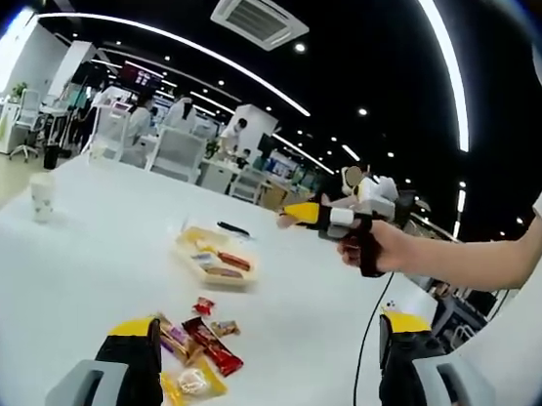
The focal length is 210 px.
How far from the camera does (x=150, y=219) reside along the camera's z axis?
487mm

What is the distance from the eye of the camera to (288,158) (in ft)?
18.185

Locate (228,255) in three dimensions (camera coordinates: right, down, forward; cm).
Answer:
(-10.3, 12.5, 47.9)

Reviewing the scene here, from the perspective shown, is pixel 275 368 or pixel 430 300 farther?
pixel 430 300

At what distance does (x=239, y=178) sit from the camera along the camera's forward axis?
10.397ft

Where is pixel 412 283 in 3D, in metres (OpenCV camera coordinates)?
(1.215, 0.650, 1.360)

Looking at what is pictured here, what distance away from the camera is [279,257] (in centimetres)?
67.0

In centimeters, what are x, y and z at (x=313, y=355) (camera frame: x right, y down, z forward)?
(7.8, 26.5, 28.5)

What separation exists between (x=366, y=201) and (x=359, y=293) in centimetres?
52.7

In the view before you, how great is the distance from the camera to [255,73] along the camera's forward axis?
11.487 feet

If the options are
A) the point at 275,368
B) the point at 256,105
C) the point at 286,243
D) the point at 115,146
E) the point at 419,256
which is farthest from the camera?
the point at 256,105

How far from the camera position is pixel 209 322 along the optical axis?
27.1 cm

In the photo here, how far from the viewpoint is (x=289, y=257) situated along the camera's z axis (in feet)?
2.334

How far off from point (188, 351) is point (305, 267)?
54.1cm

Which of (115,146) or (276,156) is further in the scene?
(276,156)

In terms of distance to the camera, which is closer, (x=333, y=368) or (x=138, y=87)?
(x=333, y=368)

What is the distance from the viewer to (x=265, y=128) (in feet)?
18.295

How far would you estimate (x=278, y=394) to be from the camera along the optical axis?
18.4 centimetres

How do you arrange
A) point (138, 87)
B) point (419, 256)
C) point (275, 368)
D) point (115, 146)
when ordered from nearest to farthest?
point (275, 368) → point (419, 256) → point (115, 146) → point (138, 87)

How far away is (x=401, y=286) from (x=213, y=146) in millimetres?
3105

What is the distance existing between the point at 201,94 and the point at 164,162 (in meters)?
4.697

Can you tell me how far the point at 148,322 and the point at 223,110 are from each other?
639.1 centimetres

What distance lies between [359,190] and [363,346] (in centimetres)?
35.1
